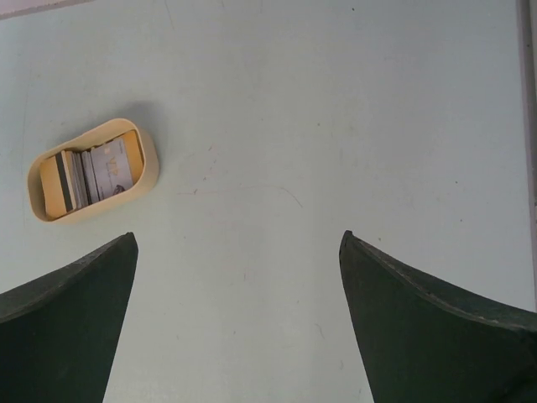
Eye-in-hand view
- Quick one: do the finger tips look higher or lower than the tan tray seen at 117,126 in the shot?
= lower
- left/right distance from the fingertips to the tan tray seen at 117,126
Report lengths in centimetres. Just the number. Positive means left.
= 16
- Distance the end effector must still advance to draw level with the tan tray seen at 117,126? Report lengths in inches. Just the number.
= 12
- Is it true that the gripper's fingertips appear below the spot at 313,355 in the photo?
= no
